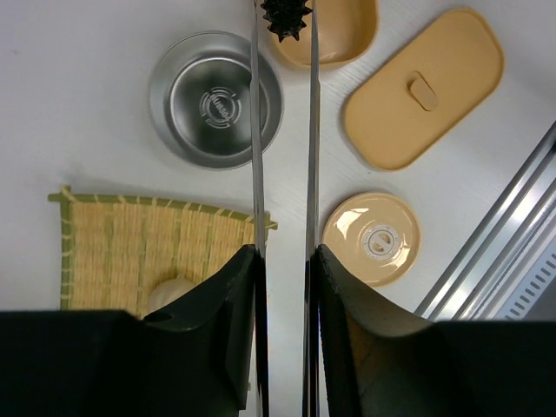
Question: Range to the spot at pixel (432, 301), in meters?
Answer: 0.429 meters.

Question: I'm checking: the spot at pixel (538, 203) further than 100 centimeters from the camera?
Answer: Nope.

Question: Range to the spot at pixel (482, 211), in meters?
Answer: 0.411 meters.

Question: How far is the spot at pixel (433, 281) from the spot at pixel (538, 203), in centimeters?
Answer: 16.2 centimeters.

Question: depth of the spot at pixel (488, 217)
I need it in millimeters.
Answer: 414 millimeters.

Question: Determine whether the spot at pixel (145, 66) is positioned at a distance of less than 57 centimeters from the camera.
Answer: Yep.

